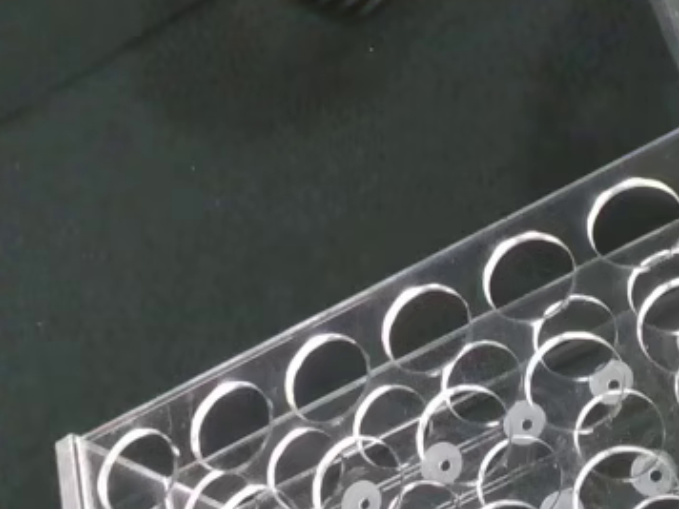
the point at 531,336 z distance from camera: 27.0 centimeters
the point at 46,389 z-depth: 37.2 centimeters
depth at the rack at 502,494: 27.2 centimeters
